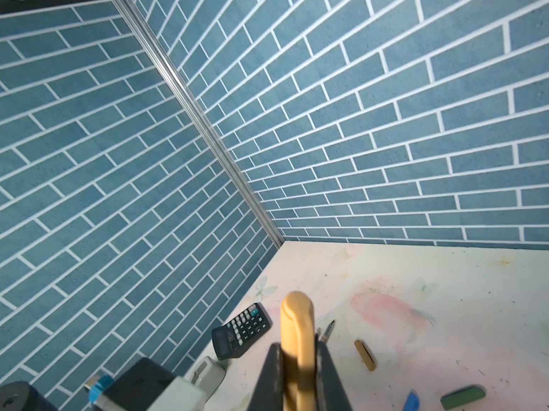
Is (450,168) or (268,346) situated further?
(268,346)

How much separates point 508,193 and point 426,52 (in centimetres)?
27.0

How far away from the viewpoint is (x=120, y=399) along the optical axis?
122 millimetres

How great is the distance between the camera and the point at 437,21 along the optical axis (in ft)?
1.092

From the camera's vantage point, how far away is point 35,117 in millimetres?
570

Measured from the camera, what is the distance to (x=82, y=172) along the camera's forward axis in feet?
2.003

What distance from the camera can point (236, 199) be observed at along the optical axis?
0.876 meters

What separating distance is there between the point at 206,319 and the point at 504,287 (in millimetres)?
761

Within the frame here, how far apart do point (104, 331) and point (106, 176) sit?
0.356 m

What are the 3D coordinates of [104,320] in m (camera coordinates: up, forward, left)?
(-0.263, 0.610, 0.411)

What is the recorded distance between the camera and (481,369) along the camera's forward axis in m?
0.322

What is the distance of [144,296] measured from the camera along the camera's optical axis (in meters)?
0.669

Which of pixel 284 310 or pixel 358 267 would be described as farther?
pixel 358 267

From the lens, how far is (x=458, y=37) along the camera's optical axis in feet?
1.075

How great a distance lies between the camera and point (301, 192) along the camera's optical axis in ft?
2.400

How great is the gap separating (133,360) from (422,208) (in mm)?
800

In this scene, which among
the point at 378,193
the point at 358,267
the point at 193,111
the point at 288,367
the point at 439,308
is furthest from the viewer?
the point at 193,111

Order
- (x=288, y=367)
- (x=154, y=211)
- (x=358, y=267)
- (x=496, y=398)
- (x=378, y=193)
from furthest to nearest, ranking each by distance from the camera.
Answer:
(x=154, y=211) → (x=358, y=267) → (x=378, y=193) → (x=496, y=398) → (x=288, y=367)

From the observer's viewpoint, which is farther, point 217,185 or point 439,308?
point 217,185

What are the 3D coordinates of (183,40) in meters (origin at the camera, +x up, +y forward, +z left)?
(0.397, 0.664, 0.231)

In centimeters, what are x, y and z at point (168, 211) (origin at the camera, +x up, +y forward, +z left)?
(-1.9, 72.6, 30.3)

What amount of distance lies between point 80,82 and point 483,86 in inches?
32.41

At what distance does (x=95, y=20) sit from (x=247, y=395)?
35.70 inches
